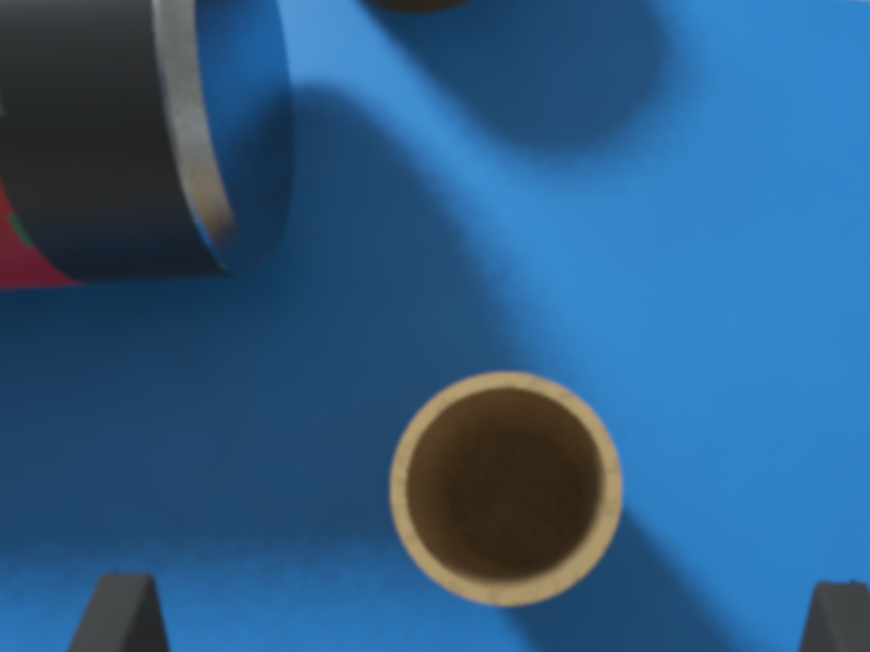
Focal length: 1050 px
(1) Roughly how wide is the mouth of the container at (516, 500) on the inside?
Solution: 31 mm
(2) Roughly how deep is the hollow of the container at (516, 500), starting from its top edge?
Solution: 54 mm
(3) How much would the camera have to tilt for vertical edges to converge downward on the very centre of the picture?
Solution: 13°
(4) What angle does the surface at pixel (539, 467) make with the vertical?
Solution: 90°
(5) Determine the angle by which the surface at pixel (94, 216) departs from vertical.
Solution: 31°
